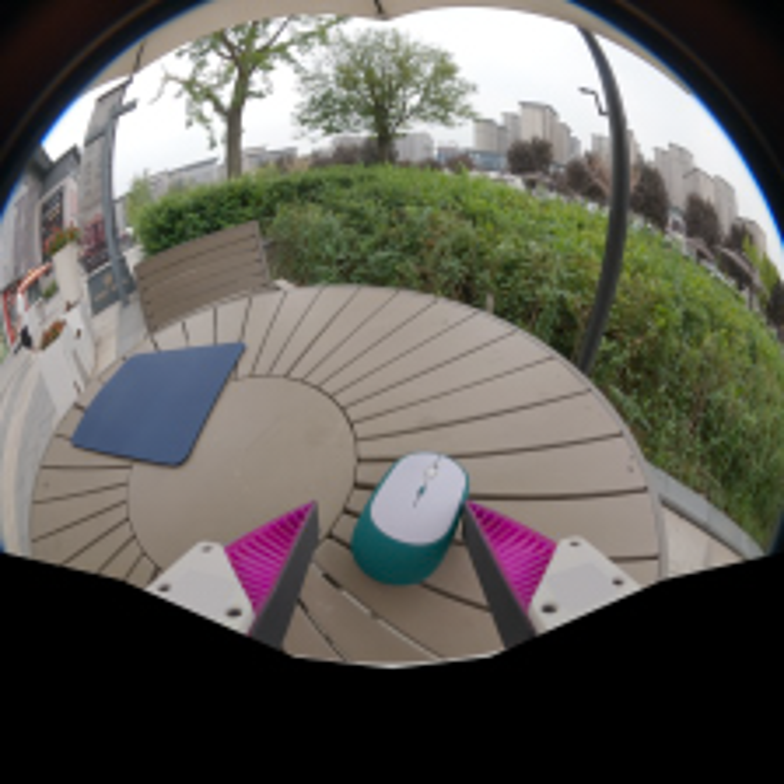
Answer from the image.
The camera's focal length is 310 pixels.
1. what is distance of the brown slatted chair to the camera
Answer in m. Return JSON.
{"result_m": 0.747}
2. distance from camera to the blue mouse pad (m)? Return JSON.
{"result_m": 0.284}
